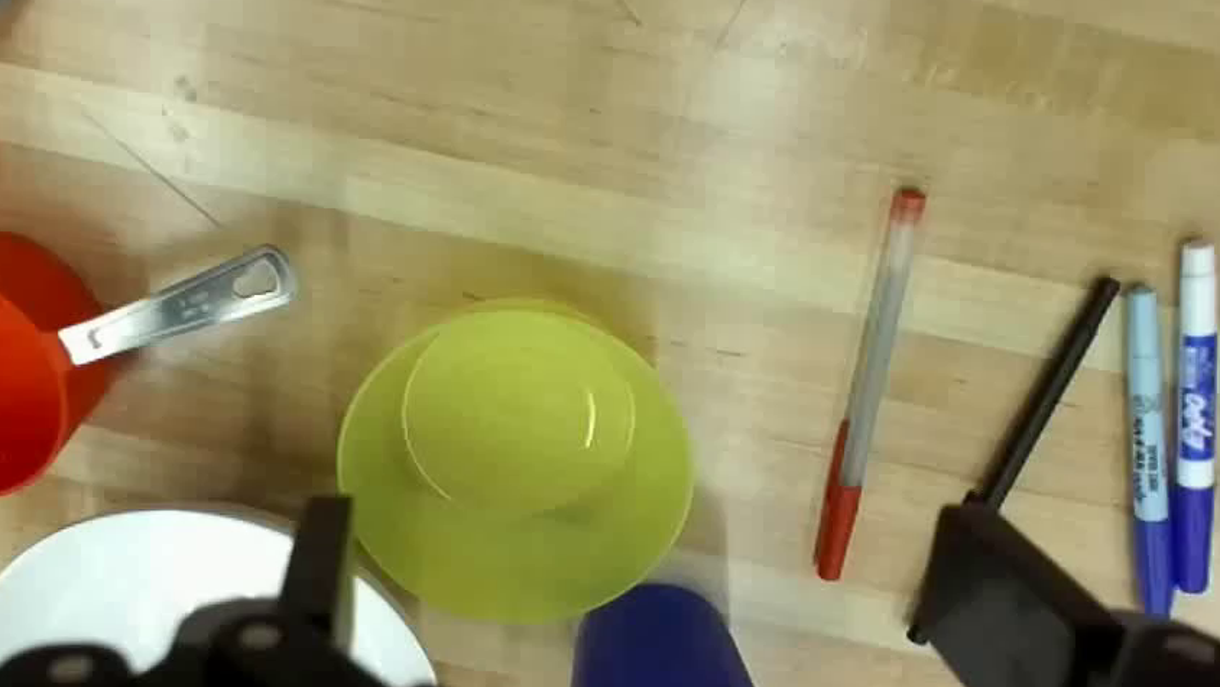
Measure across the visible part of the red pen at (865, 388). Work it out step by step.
Real size ≈ 15.3 cm
Edge pixels: (823, 580), (911, 187)
Size in the image = √((911 - 823)² + (580 - 187)²) = 403 px
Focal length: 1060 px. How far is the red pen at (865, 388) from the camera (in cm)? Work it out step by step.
Distance from the camera = focal length × real size / size in the image = 1060 × 15.3 / 403 = 40.2 cm
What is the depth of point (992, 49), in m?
0.329
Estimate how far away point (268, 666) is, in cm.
10.9
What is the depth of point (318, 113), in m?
0.358
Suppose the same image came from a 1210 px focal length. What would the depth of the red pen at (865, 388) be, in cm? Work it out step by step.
Distance from the camera = focal length × real size / size in the image = 1210 × 15.3 / 403 = 45.9 cm
